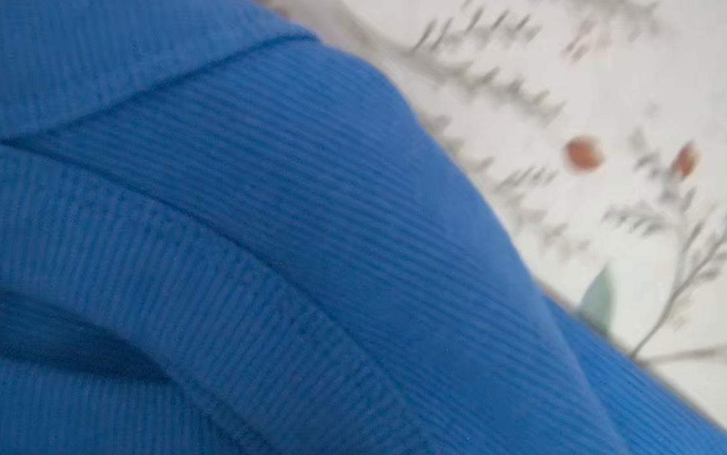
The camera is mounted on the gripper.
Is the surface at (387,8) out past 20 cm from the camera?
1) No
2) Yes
1

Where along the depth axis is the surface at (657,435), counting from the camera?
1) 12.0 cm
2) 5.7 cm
1

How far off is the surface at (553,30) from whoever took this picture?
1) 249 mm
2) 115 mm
2

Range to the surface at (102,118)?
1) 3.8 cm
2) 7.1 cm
2

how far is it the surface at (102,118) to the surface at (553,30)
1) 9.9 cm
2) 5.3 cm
1

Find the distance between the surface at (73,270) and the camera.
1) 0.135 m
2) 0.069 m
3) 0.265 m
2

